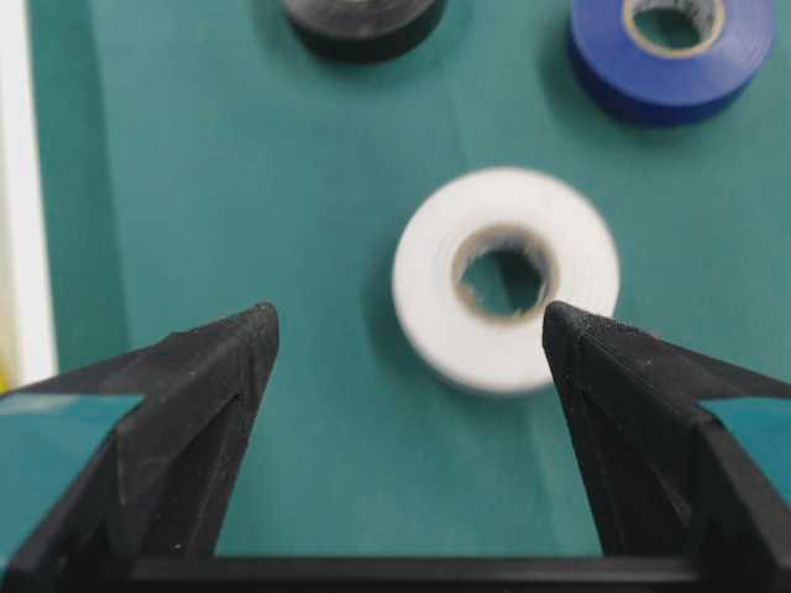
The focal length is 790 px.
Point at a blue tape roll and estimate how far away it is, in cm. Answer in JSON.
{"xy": [651, 87], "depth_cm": 28.5}
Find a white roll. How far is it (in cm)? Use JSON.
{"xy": [487, 210], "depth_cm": 27.5}
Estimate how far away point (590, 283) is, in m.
0.264
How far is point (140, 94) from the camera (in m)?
0.319
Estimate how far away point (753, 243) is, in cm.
28.4
